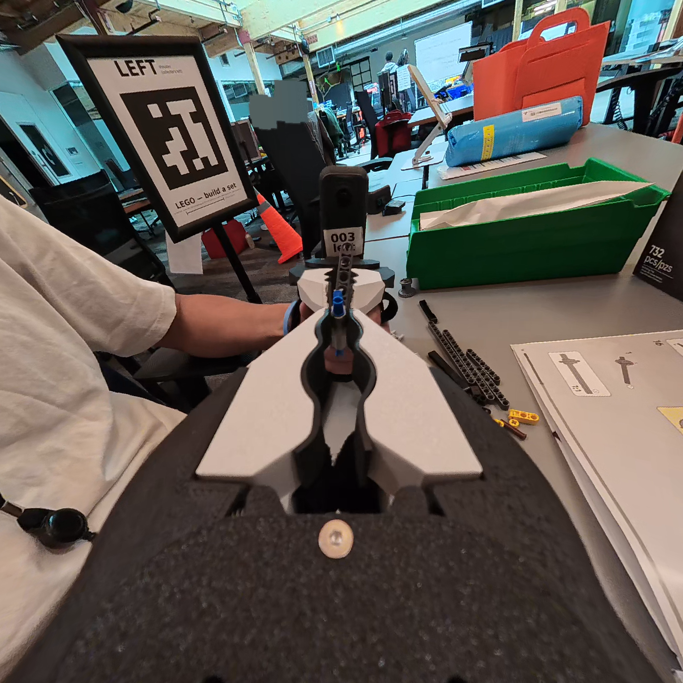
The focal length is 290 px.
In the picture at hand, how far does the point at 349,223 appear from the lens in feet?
0.918

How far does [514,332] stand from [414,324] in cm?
12.4

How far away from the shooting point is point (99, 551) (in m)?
0.051

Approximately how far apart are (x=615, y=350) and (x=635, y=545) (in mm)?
204

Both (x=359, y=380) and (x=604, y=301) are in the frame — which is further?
(x=604, y=301)

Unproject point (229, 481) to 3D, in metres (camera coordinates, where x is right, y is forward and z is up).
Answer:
(-0.025, 0.063, -0.031)

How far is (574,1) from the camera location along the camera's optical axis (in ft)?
15.035

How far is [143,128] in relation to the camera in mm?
522

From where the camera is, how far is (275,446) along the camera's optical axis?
7.0 centimetres

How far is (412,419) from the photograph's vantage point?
0.077 metres

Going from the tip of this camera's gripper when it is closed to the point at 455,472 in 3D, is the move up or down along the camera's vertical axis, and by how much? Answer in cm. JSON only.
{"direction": "down", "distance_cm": 4.4}

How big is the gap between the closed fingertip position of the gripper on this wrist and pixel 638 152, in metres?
1.032

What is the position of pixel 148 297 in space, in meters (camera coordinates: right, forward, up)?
(-0.255, 0.378, 0.058)

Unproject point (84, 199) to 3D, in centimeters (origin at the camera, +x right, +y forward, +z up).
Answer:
(-136.9, 152.7, 75.7)

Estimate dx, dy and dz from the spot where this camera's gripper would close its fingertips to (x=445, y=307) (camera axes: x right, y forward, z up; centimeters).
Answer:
(15.5, 27.4, 3.6)

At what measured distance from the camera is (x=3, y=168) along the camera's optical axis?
418.8cm

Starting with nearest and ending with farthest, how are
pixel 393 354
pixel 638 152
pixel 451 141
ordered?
1. pixel 393 354
2. pixel 638 152
3. pixel 451 141

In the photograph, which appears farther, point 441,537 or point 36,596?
point 36,596

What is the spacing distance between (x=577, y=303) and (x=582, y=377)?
134mm

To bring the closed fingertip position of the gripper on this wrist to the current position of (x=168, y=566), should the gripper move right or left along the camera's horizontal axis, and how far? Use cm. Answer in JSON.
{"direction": "left", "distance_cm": 2.7}

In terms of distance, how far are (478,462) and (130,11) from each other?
7.540m

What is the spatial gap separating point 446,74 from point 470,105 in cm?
385.9

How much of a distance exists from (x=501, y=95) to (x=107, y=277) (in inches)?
52.15

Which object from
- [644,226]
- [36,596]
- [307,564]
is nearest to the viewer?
[307,564]

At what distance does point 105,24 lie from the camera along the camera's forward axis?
4147 mm

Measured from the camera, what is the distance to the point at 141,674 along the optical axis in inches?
1.45

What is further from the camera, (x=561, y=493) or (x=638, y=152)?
(x=638, y=152)
